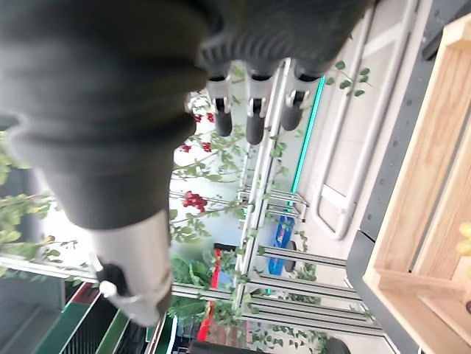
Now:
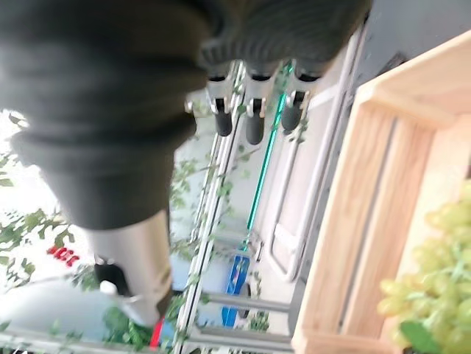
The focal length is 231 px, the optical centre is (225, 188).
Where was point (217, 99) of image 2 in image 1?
on the gripper
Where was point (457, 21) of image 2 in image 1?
out of view
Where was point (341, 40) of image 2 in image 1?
on the gripper
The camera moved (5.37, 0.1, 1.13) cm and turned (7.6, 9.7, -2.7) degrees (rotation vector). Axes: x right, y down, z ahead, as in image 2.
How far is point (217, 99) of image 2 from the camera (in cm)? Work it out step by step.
Same point in image 1: it moves with the camera, so can't triangulate
Depth by eye: about 16.5 cm
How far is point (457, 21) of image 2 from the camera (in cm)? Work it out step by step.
Same point in image 1: out of view, so can't triangulate
Depth by eye: about 32.3 cm
